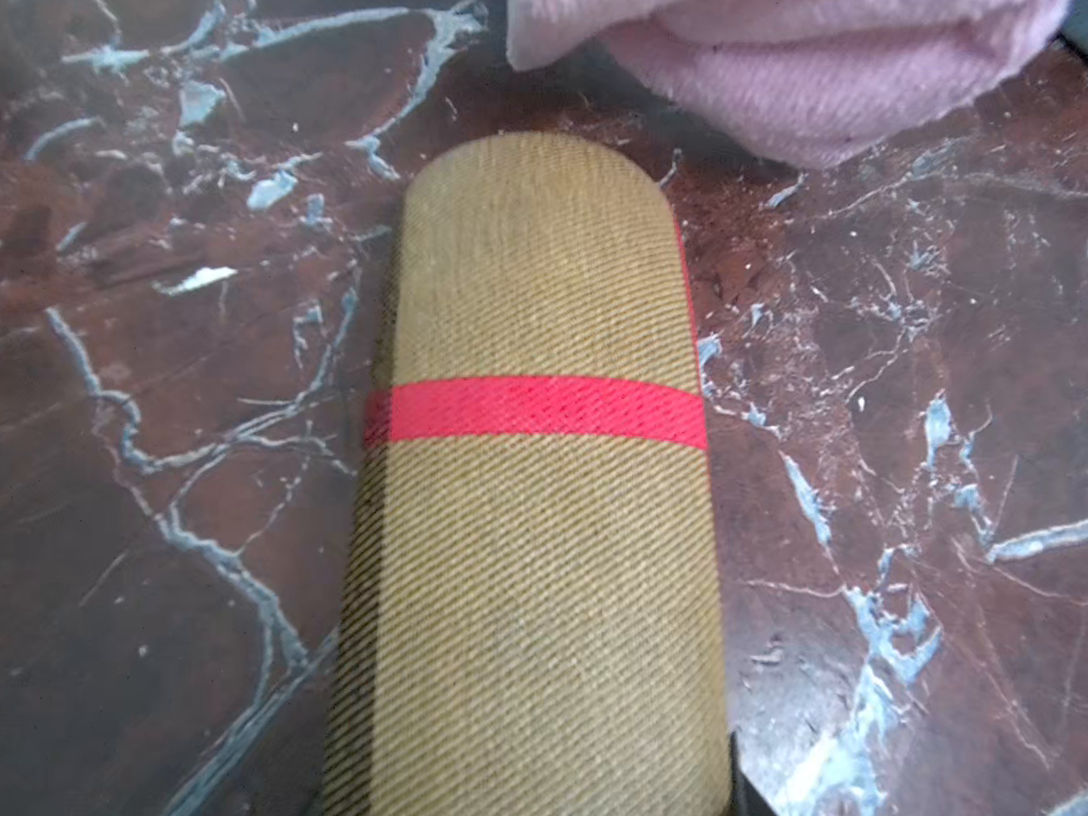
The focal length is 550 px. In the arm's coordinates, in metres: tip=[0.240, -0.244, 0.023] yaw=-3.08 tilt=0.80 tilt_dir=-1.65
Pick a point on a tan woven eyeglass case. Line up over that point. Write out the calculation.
Tan woven eyeglass case: pixel (539, 485)
Where the gripper would land: (520, 763)
Gap right in the picture ≈ -0.002 m
Gap up in the picture ≈ 0.041 m
Picture right, in the arm's axes = (cos(yaw), sin(yaw)) = (cos(-3.08), sin(-3.08)) = (-0.998, -0.062)
Picture up, in the arm's axes = (-sin(yaw), cos(yaw)) = (0.062, -0.998)
Move = gap right · picture right + gap up · picture up = -0.002 · (-0.998, -0.062) + 0.041 · (0.062, -0.998) = (0.005, -0.041) m
New position = tip + move = (0.240, -0.244) + (0.005, -0.041) = (0.245, -0.285) m
Length of the move = √(0.005² + (-0.041)²) = 0.041 m
Lined up before moving (within 0.02 m)? 0.041 ≥ 0.02, so no
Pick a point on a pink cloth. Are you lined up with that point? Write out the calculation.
Pink cloth: pixel (814, 71)
Where the gripper would land: (520, 763)
Gap right in the picture ≈ 0.059 m
Gap up in the picture ≈ 0.133 m
Picture right, in the arm's axes = (cos(yaw), sin(yaw)) = (cos(-3.08), sin(-3.08)) = (-0.998, -0.062)
Picture up, in the arm's axes = (-sin(yaw), cos(yaw)) = (0.062, -0.998)
Move = gap right · picture right + gap up · picture up = 0.059 · (-0.998, -0.062) + 0.133 · (0.062, -0.998) = (-0.051, -0.136) m
New position = tip + move = (0.240, -0.244) + (-0.051, -0.136) = (0.189, -0.380) m
Length of the move = √((-0.051)² + (-0.136)²) = 0.145 m
Lined up (within 0.02 m)? 0.145 ≥ 0.02, so no
